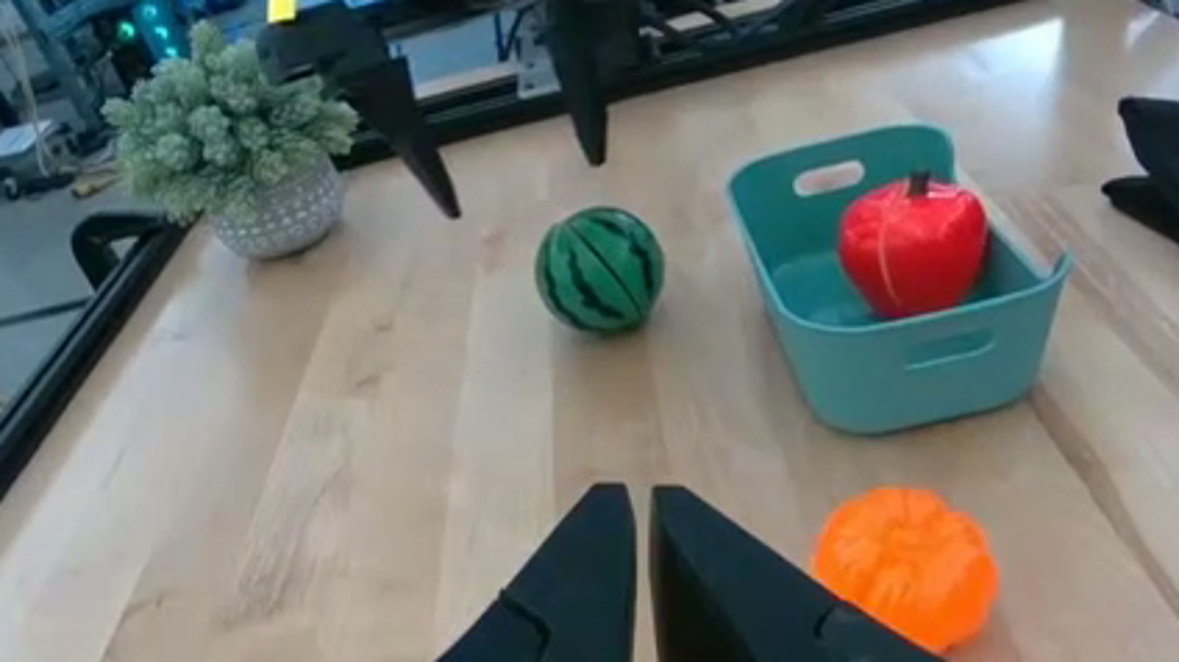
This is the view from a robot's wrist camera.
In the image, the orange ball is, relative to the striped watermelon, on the right.
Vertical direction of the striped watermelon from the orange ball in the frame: up
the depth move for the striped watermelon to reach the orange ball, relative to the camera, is closer
